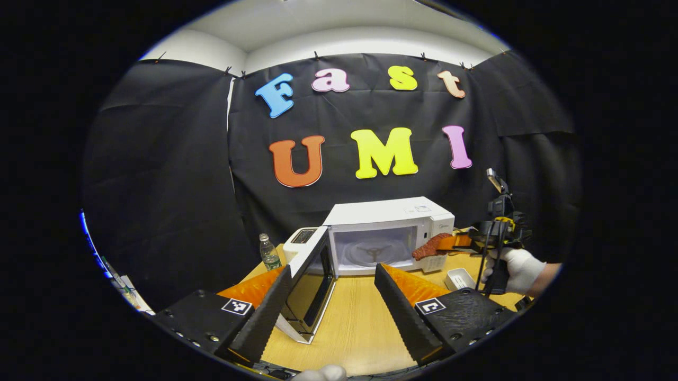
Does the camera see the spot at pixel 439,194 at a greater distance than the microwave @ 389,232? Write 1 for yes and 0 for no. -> 1
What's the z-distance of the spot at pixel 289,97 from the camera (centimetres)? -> 81.1
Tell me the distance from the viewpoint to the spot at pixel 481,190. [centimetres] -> 75.7
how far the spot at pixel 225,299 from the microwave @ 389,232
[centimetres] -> 65.5
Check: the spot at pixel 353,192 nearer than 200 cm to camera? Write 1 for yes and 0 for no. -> 1
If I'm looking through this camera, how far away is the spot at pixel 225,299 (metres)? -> 0.064
